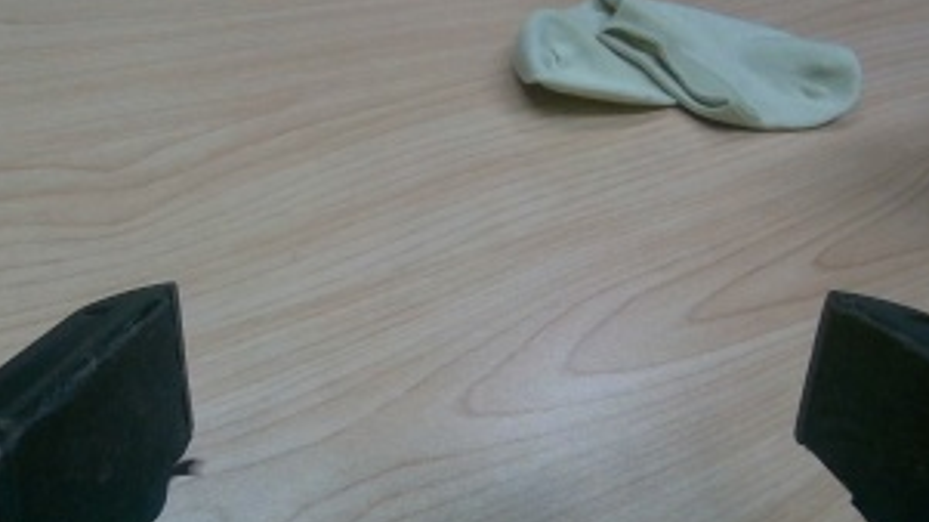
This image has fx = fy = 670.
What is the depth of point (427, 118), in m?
0.230
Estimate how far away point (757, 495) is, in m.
0.139
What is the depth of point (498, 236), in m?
0.190
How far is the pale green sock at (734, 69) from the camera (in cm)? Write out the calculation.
True size ~ 12.8 cm
Edge pixels: (523, 30), (857, 92)
Apparent size = sqrt((857 - 523)**2 + (92 - 30)**2) = 340 px
Distance = focal length * true size / apparent size = 670 * 12.8 / 340 = 25.2 cm
